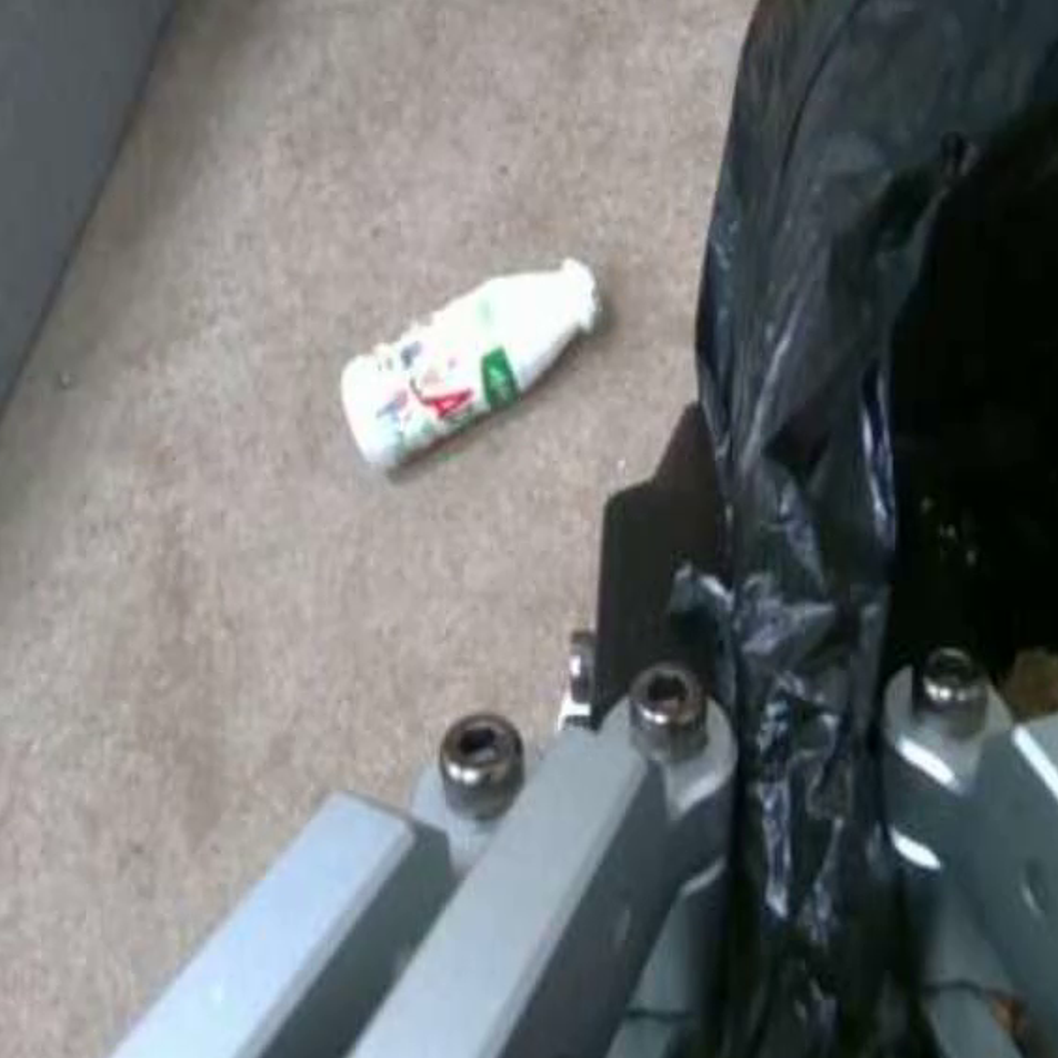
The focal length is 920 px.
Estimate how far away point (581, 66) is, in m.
0.648
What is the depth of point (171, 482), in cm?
55.5
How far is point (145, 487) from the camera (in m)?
0.556
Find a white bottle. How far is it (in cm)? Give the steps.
Location: (467, 360)
Opposite edges: (351, 427), (595, 285)
Apparent size = sqrt((595 - 351)**2 + (427 - 285)**2) = 282 px
True size ~ 14.5 cm
Depth = focal length * true size / apparent size = 920 * 14.5 / 282 = 47.3 cm
